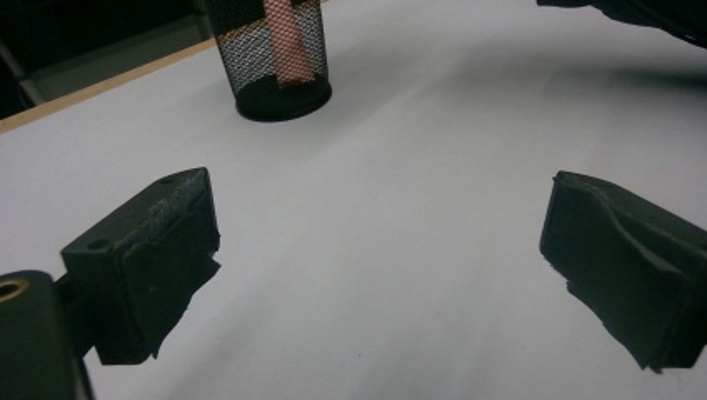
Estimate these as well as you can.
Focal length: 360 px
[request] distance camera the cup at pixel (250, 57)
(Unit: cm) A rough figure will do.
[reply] Its depth is about 26 cm.
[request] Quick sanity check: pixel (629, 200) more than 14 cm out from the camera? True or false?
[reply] false
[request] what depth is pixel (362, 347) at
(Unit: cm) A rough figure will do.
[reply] The camera is 14 cm from pixel (362, 347).
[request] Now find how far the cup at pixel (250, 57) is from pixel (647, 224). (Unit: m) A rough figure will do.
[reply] About 0.26 m.
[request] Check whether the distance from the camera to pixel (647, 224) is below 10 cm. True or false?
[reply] true
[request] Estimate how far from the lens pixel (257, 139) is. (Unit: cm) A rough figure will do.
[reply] Close to 27 cm.
